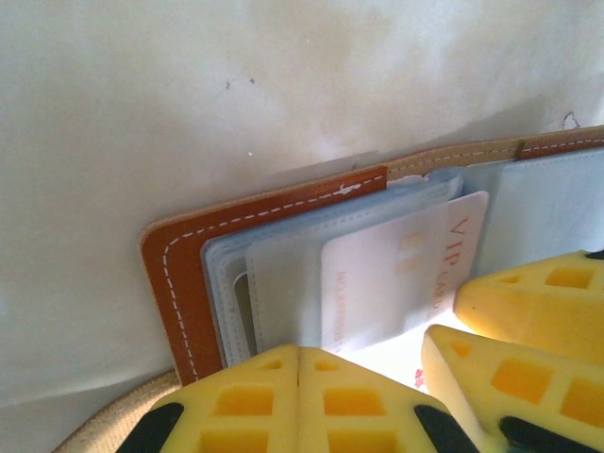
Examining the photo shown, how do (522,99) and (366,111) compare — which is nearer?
(366,111)

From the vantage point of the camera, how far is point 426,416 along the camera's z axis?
2.36 inches

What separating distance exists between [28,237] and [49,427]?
0.05 m

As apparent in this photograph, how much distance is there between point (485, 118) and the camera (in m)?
0.10

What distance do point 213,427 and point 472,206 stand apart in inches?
3.30

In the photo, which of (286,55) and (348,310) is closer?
(286,55)

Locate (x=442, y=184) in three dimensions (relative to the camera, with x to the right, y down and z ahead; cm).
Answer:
(3.7, -1.1, 9.3)

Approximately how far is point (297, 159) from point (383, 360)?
7.0cm

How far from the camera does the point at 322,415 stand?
0.06m

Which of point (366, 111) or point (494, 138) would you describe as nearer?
point (366, 111)

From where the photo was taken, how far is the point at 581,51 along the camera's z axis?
0.358 feet

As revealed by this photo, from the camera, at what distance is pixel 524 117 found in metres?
0.11

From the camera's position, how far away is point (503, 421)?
69mm

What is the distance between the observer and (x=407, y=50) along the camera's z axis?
3.17 inches

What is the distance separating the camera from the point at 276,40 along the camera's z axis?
0.07 meters

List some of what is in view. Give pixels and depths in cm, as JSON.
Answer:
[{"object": "card holder", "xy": [174, 282], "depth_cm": 7.5}]

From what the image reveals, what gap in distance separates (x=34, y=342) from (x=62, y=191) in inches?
1.26

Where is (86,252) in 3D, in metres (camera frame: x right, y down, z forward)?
(-0.039, 0.004, 0.068)
